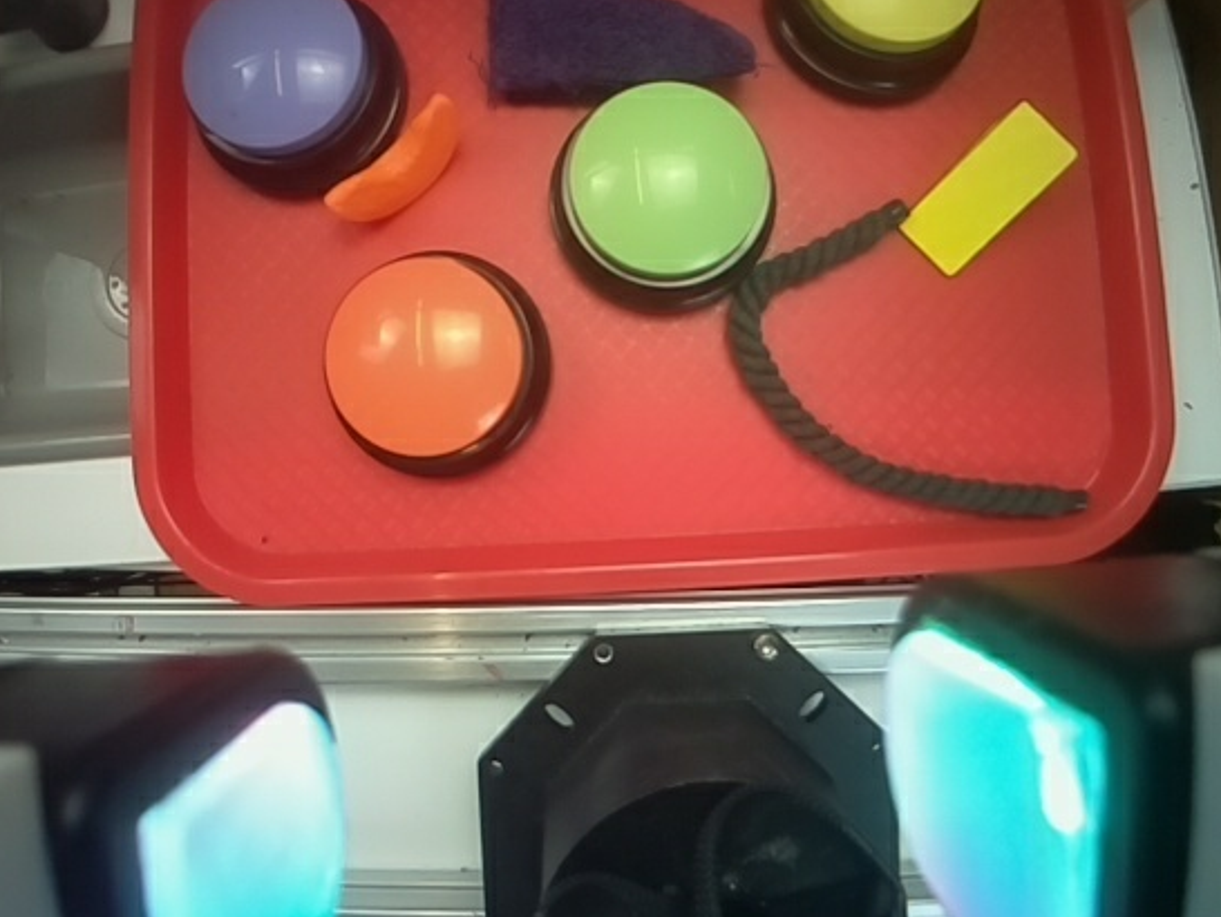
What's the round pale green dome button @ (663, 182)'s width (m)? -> approximately 0.081 m
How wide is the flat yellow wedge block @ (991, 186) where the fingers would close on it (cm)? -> approximately 3.2 cm
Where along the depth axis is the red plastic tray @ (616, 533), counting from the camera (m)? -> approximately 0.299 m
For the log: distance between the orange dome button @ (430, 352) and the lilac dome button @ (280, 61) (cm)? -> approximately 12.3 cm
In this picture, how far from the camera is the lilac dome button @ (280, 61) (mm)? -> approximately 263 mm
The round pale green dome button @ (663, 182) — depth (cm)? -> approximately 26.2 cm
